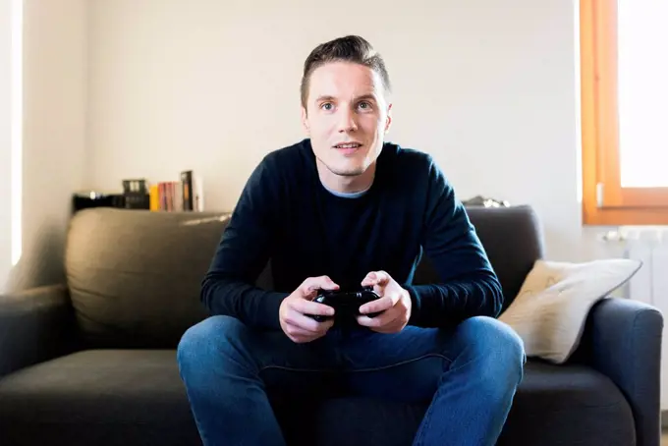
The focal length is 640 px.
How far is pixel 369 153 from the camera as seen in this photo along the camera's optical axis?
56.5 inches

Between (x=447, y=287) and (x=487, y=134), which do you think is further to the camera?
(x=487, y=134)

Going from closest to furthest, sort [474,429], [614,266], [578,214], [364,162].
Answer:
[474,429]
[364,162]
[614,266]
[578,214]

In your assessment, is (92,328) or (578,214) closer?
(92,328)

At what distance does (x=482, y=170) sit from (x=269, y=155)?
126cm

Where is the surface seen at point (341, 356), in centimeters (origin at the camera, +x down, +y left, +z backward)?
(29, -2, -139)

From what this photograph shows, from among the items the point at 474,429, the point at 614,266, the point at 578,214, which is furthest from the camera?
the point at 578,214

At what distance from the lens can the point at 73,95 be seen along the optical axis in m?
2.45

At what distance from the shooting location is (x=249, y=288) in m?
1.38

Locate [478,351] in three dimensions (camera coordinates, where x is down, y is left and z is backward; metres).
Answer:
(0.25, -0.28, -1.24)

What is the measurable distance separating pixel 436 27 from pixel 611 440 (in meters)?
1.71

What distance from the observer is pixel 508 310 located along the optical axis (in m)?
1.94

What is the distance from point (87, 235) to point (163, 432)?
0.91m

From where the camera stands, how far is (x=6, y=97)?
200cm

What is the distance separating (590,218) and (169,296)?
1.68 meters

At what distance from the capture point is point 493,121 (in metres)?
2.56

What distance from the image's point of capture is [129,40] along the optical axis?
2576 mm

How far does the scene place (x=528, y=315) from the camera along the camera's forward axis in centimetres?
184

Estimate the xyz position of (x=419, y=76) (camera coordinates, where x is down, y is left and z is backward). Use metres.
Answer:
(-0.59, -0.35, -2.56)

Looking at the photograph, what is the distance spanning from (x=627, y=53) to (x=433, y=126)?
0.88 metres

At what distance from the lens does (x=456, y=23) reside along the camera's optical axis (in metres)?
2.57

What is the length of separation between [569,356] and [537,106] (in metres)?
1.17

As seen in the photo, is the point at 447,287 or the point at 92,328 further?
the point at 92,328
